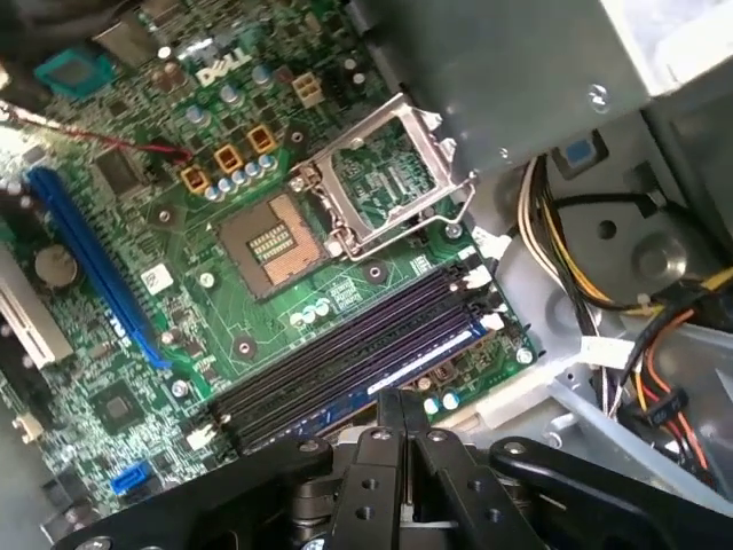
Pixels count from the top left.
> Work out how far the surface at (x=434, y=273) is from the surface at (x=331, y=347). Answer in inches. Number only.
2.4
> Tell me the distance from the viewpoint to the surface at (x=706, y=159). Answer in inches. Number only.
8.2
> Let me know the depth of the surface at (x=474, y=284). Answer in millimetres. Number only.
208
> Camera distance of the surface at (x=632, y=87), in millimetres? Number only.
82
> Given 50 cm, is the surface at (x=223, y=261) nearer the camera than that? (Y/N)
Y
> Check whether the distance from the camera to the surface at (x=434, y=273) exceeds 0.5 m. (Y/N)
N
